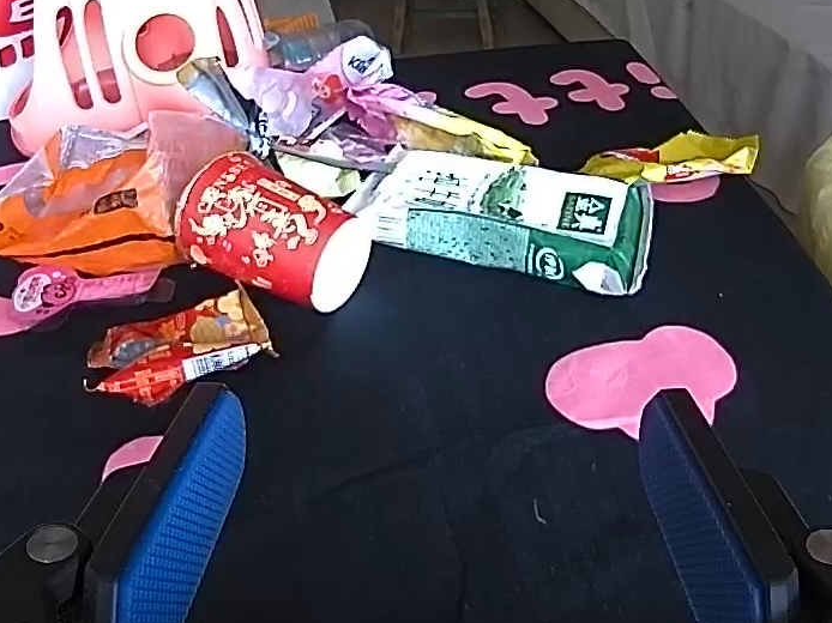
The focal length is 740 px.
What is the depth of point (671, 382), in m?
0.320
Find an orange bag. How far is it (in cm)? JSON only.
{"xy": [78, 215], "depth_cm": 38.1}
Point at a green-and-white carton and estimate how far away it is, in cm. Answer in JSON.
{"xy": [510, 221], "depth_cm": 38.3}
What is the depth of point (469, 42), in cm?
204.0
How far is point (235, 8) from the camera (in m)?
0.510
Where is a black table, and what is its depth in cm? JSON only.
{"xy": [438, 520], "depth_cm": 27.0}
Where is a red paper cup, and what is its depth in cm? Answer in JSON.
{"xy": [272, 229], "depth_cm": 35.3}
